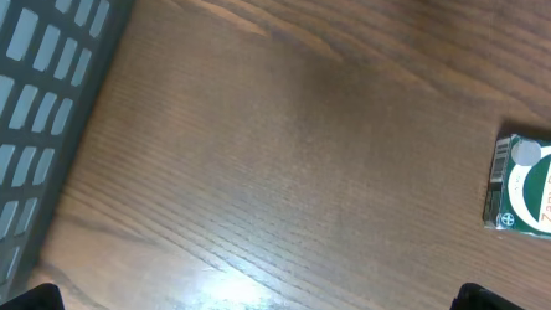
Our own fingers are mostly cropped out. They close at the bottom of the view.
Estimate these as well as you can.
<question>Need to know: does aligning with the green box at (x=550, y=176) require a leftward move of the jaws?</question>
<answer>Nope.</answer>
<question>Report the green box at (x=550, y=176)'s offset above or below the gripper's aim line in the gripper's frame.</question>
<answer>0.047 meters down.</answer>
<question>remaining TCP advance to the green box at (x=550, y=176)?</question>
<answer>0.158 meters.</answer>
